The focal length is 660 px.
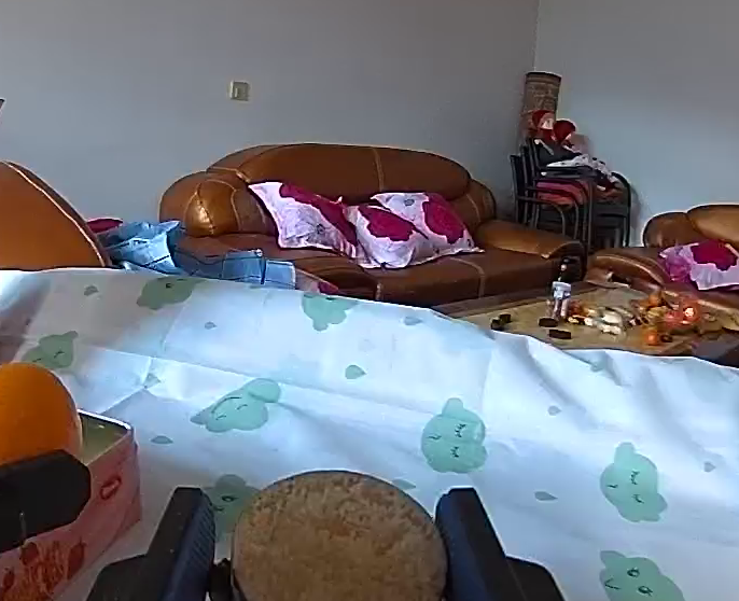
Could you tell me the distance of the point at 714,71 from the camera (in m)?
3.677

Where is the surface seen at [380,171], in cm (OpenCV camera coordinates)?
(6.2, -65.8, 335.0)

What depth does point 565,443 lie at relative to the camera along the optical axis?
415 millimetres

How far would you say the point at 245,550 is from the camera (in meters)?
0.101

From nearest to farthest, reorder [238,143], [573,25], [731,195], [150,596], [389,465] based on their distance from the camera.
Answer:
[150,596] < [389,465] < [238,143] < [731,195] < [573,25]

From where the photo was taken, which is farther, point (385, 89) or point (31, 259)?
point (385, 89)

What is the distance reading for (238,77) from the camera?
2.954 meters

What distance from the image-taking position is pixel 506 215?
436.4 centimetres

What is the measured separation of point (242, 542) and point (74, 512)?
63 mm

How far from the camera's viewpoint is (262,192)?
2705 millimetres

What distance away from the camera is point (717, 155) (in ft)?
12.273

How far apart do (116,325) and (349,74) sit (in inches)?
124.69

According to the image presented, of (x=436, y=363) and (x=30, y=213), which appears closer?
(x=436, y=363)

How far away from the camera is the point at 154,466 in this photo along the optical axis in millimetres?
358

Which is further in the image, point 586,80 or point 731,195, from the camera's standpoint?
point 586,80

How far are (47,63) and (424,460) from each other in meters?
2.534

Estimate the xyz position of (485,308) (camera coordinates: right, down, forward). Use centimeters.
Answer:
(45.0, 3.0, 254.7)

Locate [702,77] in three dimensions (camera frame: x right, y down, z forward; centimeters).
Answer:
(217.3, -145.9, 373.4)

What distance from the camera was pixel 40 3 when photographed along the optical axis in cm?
220.6

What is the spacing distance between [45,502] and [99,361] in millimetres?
370

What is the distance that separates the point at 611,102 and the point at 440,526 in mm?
4632

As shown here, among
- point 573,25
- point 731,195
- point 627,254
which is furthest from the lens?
point 573,25

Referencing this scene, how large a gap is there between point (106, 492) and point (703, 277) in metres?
3.334
